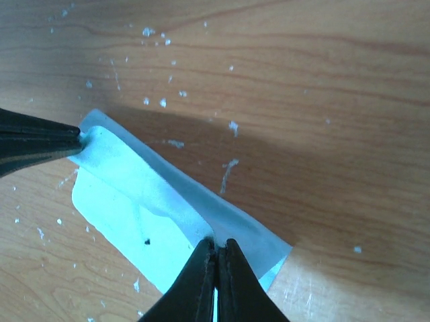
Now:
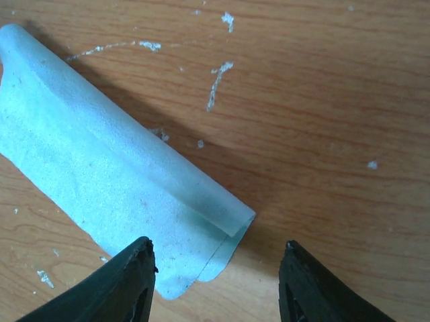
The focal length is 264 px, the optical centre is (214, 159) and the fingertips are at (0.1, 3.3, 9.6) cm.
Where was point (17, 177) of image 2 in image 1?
[77, 238]
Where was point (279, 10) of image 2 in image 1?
[271, 121]
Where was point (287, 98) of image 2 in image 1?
[282, 190]
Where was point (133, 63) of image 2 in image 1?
[163, 156]
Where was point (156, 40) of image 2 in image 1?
[180, 140]
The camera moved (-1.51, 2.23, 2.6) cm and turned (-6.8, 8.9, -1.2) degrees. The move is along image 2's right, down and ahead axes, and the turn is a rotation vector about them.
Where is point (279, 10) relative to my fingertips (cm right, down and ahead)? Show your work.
Match in image 1: (271, 121)
Lens distortion: small
With the camera's turn undone = (271, 121) rotated by (6.8, -8.9, 1.2) degrees = (231, 90)
Parallax in y = 90 − 10 = 80 px
Pixels from centre = 90 − 159 = -69 px
Depth = (focal length × move down − pixels from centre × move ahead) / parallax = (264 × 2.23 − (-69) × 2.6) / 80 = (588.72 − (-179.4)) / 80 = 768.12 / 80 = 9.6 cm
Right of the camera = (x − centre x) × depth / focal length = (279 − 214) × 9.6 / 264 = 2.4 cm
Down from the camera = (y − centre y) × depth / focal length = (10 − 159) × 9.6 / 264 = -5.4 cm
Offset = (right, down, depth) − fingertips = (2.4, -5.4, 9.6) − (0.1, 3.3, 9.6) = (2.3, -8.7, 0.0) cm
Would closing now pinch that exact spot? no
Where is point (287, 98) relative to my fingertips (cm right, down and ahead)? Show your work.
Match in image 1: (282, 190)
Lens distortion: small
With the camera's turn undone = (282, 190) rotated by (6.8, -8.9, 1.2) degrees = (239, 159)
Parallax in y = 159 − 98 = 61 px
Pixels from centre = 159 − 159 = 0 px
Depth = (focal length × move down − pixels from centre × move ahead) / parallax = (264 × 2.23 − 0 × 2.6) / 61 = (588.72 − 0) / 61 = 588.72 / 61 = 9.7 cm
Right of the camera = (x − centre x) × depth / focal length = (287 − 214) × 9.7 / 264 = 2.7 cm
Down from the camera = (y − centre y) × depth / focal length = (98 − 159) × 9.7 / 264 = -2.2 cm
Offset = (right, down, depth) − fingertips = (2.7, -2.2, 9.7) − (0.1, 3.3, 9.6) = (2.6, -5.5, 0.1) cm
Would closing now pinch that exact spot? no
